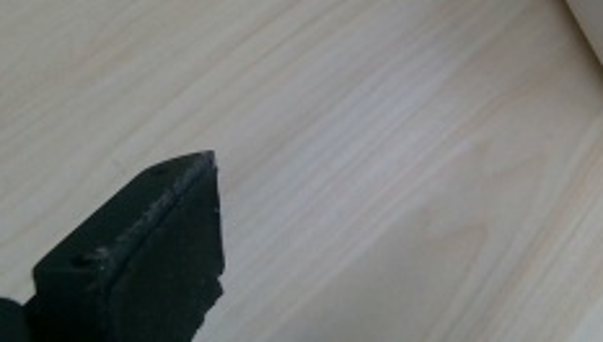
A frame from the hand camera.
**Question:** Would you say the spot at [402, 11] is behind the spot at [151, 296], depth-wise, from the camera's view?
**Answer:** yep

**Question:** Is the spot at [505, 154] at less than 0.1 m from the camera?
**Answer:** nope

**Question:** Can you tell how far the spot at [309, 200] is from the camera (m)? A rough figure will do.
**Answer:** Roughly 0.22 m.

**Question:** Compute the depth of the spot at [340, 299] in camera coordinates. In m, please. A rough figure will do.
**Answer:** Around 0.21 m.

